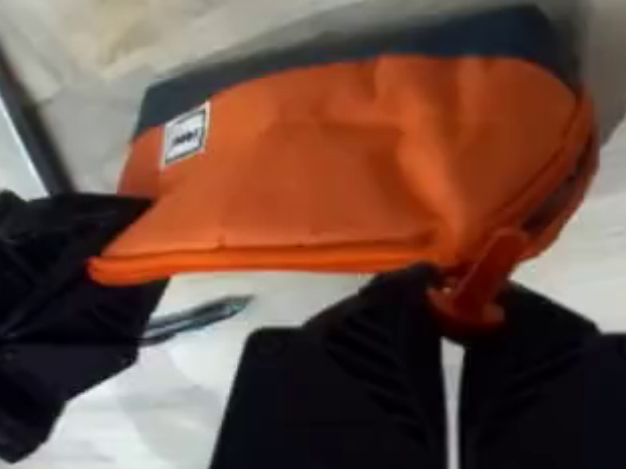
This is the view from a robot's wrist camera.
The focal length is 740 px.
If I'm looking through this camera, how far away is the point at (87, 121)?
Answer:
16.4 inches
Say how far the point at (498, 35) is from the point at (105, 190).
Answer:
11.1 inches
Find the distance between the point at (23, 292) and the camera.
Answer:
13.4 inches
